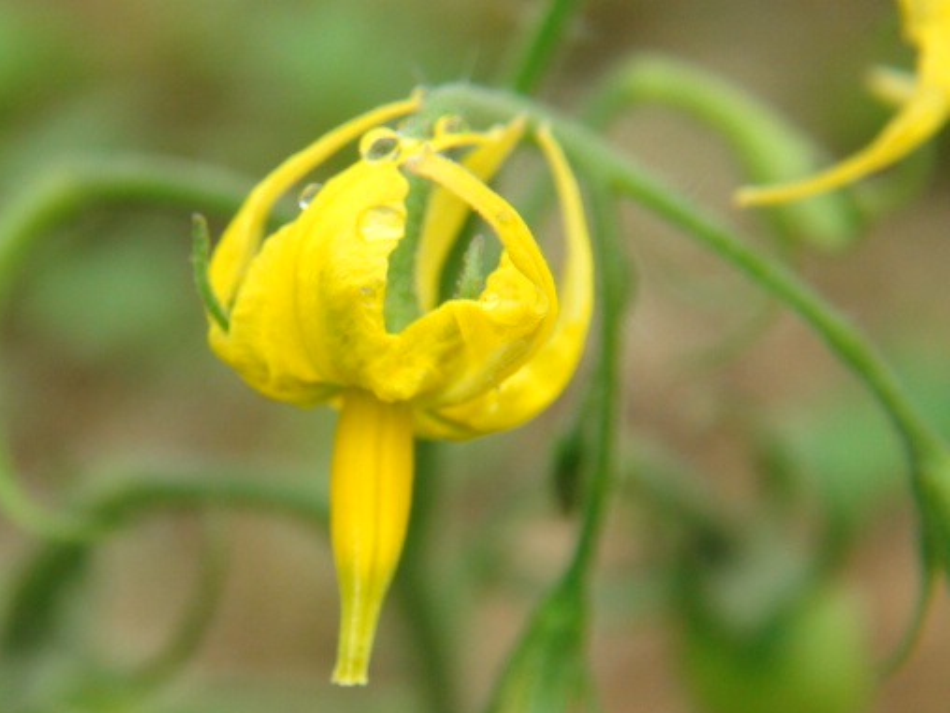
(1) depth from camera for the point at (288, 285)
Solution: That's 2.8 in.
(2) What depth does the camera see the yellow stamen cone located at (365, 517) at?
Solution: I'd say 2.9 in.
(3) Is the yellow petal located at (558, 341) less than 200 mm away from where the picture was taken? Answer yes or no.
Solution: yes
